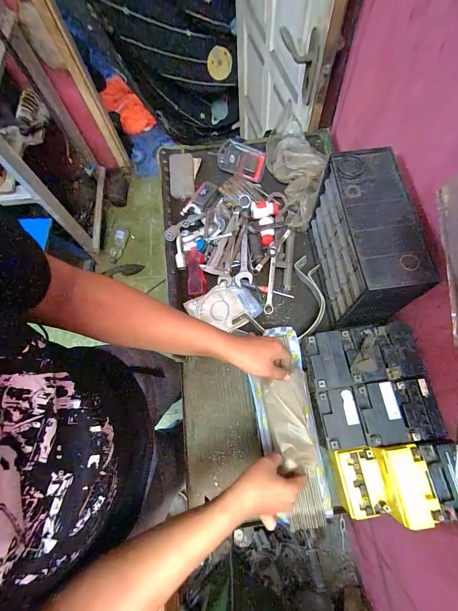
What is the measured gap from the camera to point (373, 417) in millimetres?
433

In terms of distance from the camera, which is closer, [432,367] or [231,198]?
[432,367]

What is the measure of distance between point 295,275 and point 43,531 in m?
0.613

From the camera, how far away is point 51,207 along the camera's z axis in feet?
4.269

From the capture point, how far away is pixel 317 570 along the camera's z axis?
860 millimetres

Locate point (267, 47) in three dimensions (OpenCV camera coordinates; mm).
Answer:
(135, -827, 977)

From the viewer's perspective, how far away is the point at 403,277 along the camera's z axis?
415 mm

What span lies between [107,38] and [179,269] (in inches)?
59.23

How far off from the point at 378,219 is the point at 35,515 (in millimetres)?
622

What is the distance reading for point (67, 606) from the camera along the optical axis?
230mm

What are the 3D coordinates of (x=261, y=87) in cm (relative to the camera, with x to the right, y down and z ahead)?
(14.2, -86.7, 119.5)

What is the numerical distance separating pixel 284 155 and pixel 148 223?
3.831 feet

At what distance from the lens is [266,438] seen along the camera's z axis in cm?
45.9

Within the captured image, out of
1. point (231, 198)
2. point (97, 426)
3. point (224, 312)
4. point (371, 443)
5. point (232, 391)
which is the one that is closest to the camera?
point (97, 426)

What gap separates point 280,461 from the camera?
0.391 metres

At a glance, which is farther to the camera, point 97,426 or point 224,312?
point 224,312

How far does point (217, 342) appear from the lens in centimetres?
38.8

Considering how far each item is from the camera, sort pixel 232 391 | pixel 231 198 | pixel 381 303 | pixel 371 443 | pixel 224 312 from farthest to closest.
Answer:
pixel 231 198 → pixel 224 312 → pixel 232 391 → pixel 381 303 → pixel 371 443

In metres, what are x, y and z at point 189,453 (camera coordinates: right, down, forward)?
(-0.084, 0.326, 0.523)

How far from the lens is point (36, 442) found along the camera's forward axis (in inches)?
9.83

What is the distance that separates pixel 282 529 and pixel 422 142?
143.8 cm

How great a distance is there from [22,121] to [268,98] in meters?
1.080
